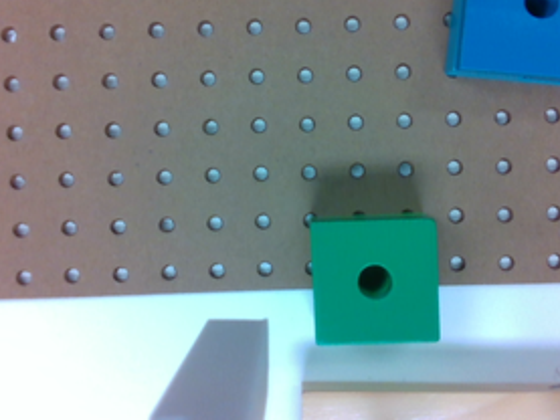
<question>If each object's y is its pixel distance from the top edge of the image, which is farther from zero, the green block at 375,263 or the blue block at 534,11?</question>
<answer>the green block</answer>
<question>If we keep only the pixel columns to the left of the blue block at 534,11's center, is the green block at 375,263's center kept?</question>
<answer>yes</answer>
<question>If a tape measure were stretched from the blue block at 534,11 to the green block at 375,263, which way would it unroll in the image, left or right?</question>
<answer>left</answer>
